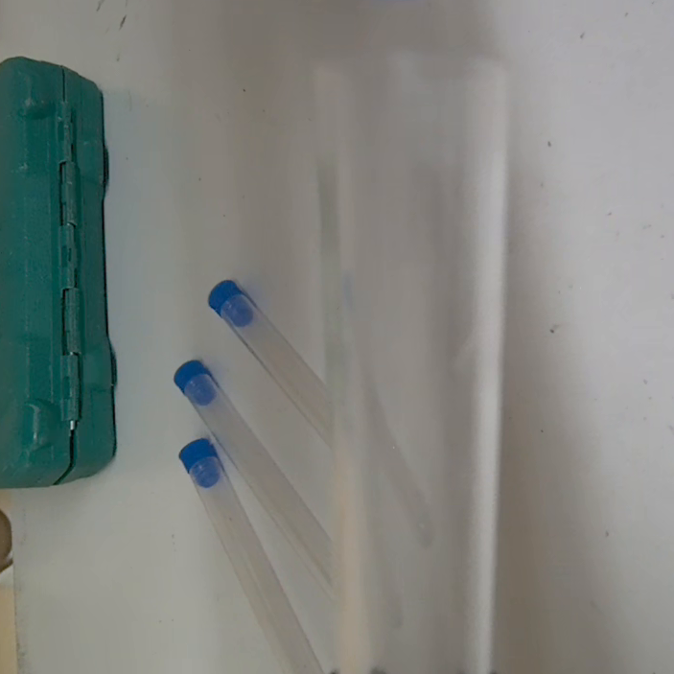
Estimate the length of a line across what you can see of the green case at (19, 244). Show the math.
Real size ≈ 23.5 cm
Opposite edges: (19, 58), (19, 486)
Size in the image = 486 − 58 = 428 px
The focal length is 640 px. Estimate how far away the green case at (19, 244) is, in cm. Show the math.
Depth = focal length × real size / size in the image = 640 × 23.5 / 428 = 35.1 cm
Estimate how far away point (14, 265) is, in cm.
37.2
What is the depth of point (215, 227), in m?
0.337
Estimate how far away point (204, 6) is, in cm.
35.0
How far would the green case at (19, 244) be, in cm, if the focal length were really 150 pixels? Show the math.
Depth = focal length × real size / size in the image = 150 × 23.5 / 428 = 8.2 cm
